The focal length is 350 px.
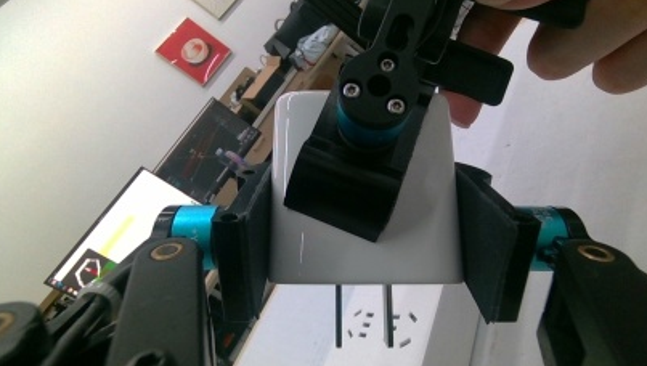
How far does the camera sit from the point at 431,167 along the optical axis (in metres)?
0.089

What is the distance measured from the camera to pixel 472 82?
0.411 feet

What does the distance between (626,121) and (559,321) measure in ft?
0.557

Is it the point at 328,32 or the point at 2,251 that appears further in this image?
the point at 2,251

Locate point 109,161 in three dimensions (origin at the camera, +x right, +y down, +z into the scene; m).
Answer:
(-1.655, -0.167, 2.717)

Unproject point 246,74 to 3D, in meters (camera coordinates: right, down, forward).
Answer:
(-0.709, -0.998, 3.230)

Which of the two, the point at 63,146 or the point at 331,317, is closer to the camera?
the point at 331,317

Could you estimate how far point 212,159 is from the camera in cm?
181.3

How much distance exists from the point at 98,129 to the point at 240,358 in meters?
2.867

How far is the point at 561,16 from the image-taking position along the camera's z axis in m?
0.096

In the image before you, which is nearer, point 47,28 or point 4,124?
point 4,124

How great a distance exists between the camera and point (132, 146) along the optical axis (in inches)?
109.88

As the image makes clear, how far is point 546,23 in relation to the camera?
9.9 centimetres

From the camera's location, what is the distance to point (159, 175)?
5.570 feet

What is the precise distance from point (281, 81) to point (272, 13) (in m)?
0.844

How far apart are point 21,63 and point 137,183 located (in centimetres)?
187.7

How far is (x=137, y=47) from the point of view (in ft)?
9.520

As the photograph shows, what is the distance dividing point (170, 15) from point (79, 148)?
136.4cm

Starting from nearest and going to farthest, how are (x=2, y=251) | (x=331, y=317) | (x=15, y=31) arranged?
(x=331, y=317)
(x=2, y=251)
(x=15, y=31)

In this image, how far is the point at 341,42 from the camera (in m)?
2.187

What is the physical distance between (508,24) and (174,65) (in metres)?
3.315

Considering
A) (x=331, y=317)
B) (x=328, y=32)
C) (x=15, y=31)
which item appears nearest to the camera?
(x=331, y=317)

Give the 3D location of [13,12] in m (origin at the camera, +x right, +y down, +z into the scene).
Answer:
(-2.271, -1.253, 2.599)
